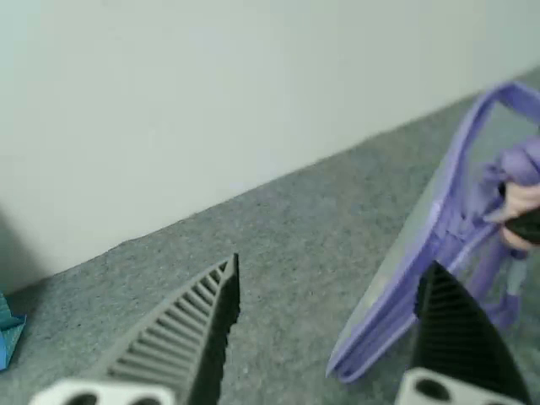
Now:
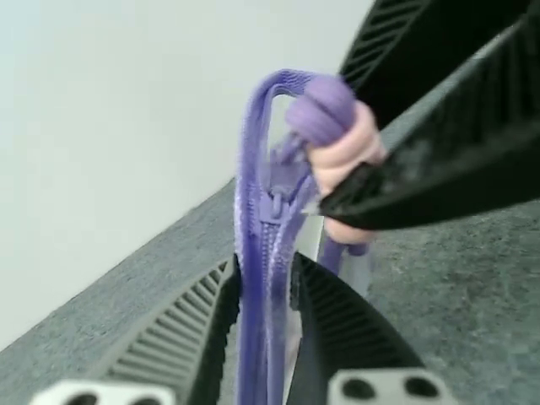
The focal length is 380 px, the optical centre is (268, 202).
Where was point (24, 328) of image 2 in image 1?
[171, 214]
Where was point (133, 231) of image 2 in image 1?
[268, 159]
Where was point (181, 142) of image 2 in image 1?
[329, 86]
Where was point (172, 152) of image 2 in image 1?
[318, 94]
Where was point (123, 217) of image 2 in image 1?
[263, 144]
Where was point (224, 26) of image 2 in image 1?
out of view
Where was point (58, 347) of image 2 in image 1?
[195, 236]
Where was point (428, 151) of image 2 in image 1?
moved
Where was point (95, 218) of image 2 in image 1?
[242, 140]
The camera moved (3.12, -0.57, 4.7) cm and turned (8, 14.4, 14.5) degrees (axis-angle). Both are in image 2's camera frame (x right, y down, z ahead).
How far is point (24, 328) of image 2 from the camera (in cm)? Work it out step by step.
In image 1: (171, 214)
Lens distortion: small
With the camera's turn undone = (171, 214) rotated by (-8, -14.4, -14.5) degrees = (72, 312)
Disparity in x = 72 - 24 = 48 px
Pixels from centre = 72 - 268 = -196 px
Depth = (focal length × move right - pixels from centre × move ahead) / disparity = (380 × 3.12 - (-196) × 4.7) / 48 = (1185.6 - (-921.2)) / 48 = 2106.8 / 48 = 43.9 cm
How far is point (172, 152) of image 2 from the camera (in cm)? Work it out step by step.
In image 1: (318, 94)
Lens distortion: small
With the camera's turn undone = (318, 94) rotated by (-8, -14.4, -14.5) degrees = (201, 152)
Disparity in x = 201 - 172 = 29 px
Pixels from centre = 201 - 268 = -67 px
Depth = (focal length × move right - pixels from centre × move ahead) / disparity = (380 × 3.12 - (-67) × 4.7) / 29 = (1185.6 - (-314.9)) / 29 = 1500.5 / 29 = 51.7 cm
